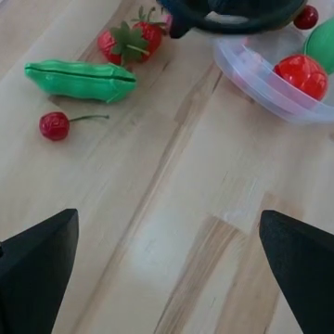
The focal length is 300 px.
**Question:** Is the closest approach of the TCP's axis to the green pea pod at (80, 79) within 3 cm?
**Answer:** No

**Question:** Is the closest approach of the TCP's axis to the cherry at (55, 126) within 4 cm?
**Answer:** No

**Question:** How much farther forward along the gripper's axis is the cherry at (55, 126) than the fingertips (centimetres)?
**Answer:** 14.7 cm

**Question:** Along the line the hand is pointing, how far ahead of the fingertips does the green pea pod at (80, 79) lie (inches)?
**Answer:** 6.6 in

